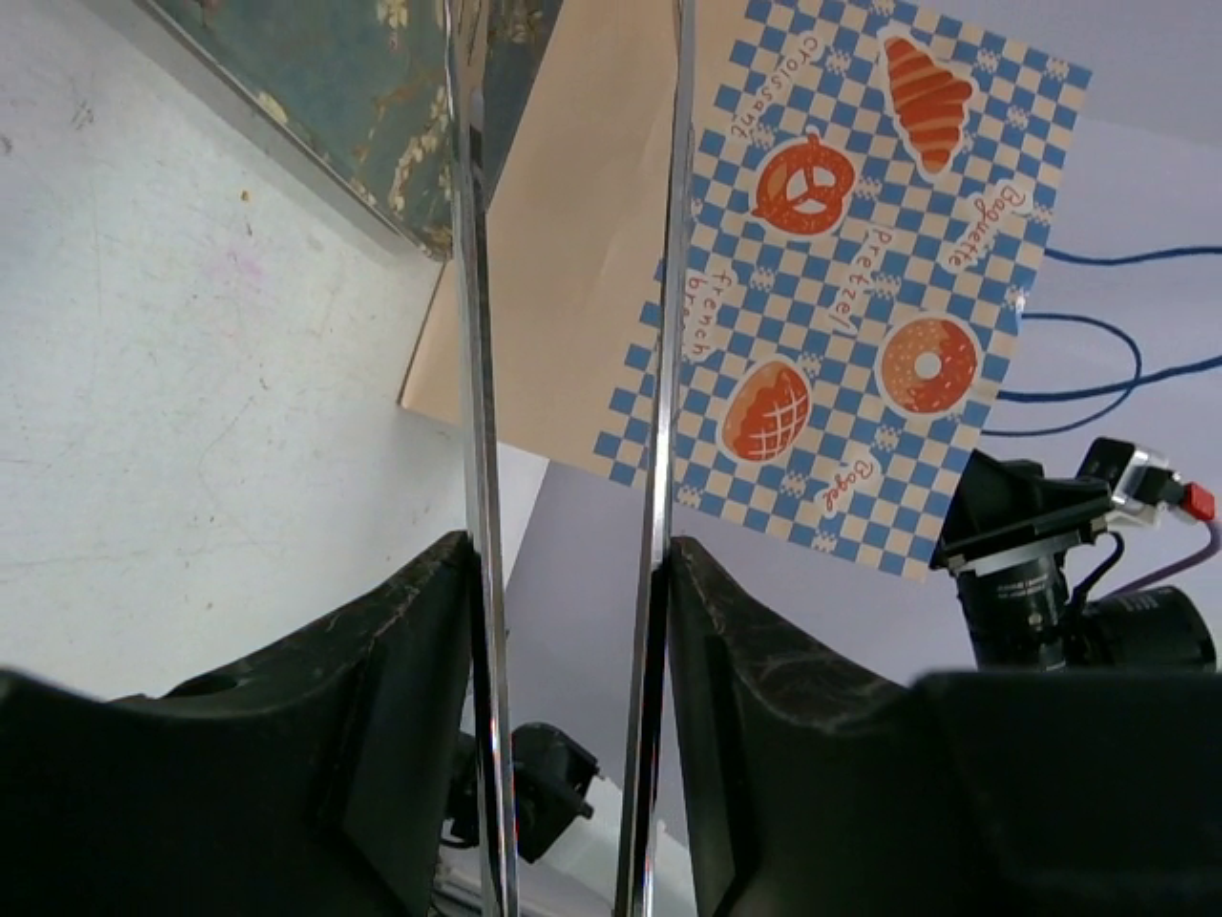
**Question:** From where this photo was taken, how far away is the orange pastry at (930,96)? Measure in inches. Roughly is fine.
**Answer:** 15

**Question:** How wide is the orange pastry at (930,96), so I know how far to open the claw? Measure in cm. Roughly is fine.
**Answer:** 4

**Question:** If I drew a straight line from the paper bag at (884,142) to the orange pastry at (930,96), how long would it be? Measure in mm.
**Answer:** 32

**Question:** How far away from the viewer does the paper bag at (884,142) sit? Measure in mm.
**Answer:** 373

